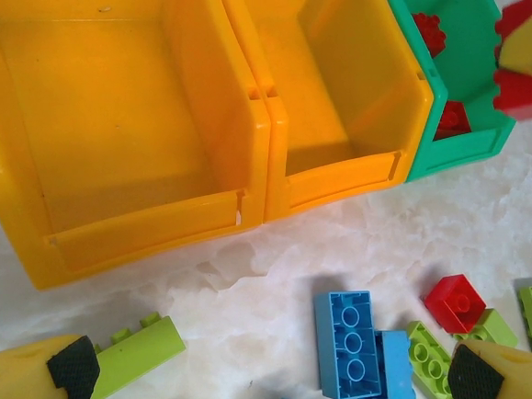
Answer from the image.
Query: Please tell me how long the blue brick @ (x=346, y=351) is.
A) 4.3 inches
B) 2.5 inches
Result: B
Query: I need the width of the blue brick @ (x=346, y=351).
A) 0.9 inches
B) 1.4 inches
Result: B
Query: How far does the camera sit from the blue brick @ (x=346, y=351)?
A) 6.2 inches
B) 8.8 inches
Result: B
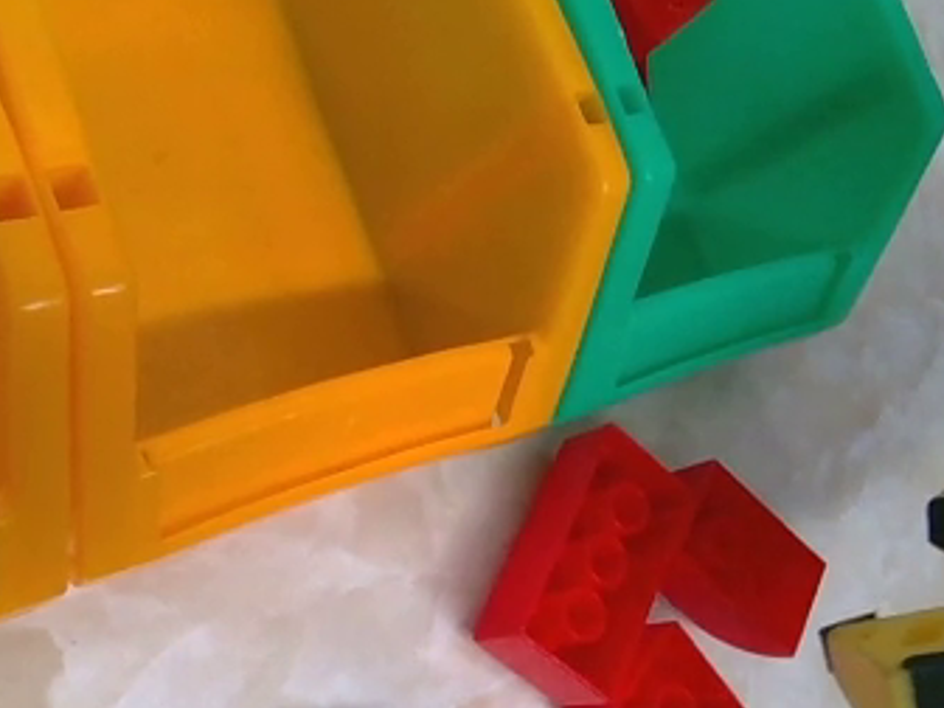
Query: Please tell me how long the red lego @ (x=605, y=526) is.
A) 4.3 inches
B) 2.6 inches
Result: B
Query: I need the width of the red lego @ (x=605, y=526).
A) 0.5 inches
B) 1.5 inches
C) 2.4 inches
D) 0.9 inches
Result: B
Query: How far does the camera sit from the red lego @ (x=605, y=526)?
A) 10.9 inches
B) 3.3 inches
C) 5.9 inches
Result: A
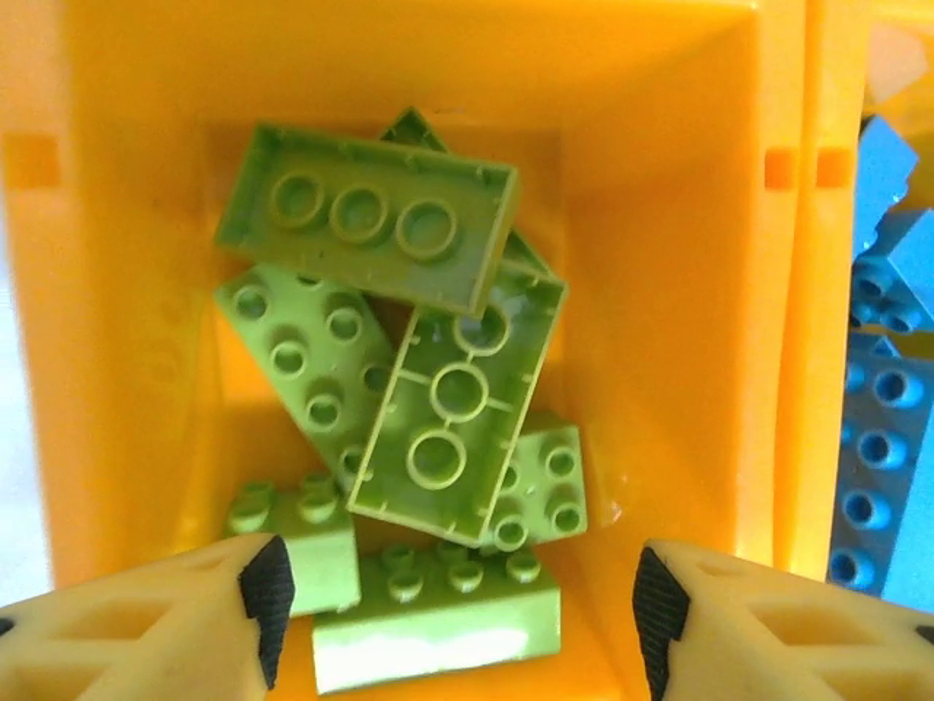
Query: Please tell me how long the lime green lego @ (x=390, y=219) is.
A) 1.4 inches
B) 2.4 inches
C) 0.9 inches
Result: B
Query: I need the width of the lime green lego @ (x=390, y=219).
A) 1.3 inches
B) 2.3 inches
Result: A
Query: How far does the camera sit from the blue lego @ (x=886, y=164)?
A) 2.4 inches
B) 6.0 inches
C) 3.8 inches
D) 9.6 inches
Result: B
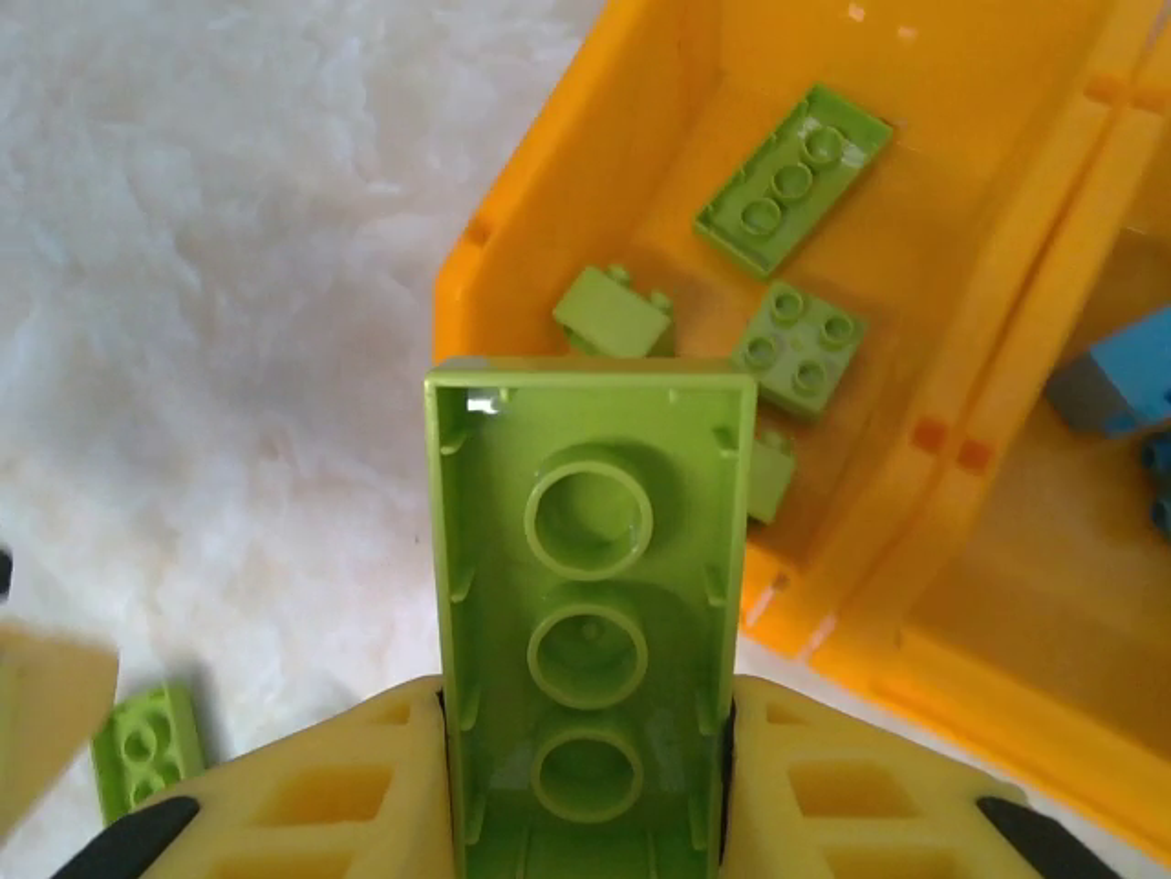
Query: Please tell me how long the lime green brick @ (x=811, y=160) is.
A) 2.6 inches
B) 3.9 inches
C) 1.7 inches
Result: A
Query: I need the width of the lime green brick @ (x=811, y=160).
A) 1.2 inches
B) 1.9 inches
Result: A
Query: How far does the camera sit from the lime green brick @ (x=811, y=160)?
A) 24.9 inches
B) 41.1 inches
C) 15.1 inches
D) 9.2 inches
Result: D
